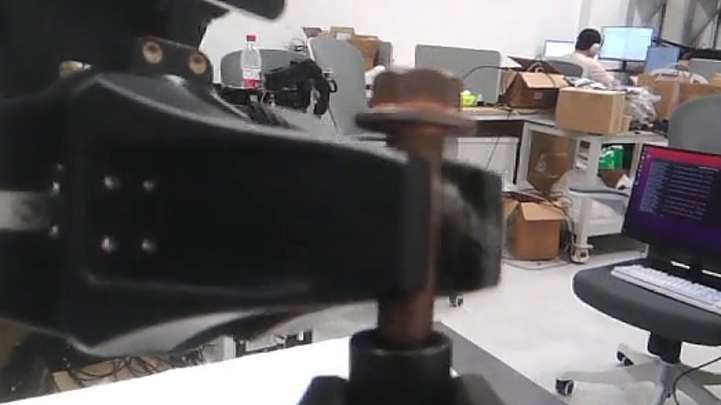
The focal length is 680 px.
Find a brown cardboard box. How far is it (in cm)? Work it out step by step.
Position in the image: (532, 221)
Edge pixels: (534, 203), (534, 259)
Apparent size = 259 - 203 = 56 px
Actual size ≈ 29.7 cm
Depth = focal length * actual size / apparent size = 680 * 29.7 / 56 = 360.6 cm
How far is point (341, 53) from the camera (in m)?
2.744
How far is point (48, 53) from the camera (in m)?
0.177
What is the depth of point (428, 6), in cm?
501.5
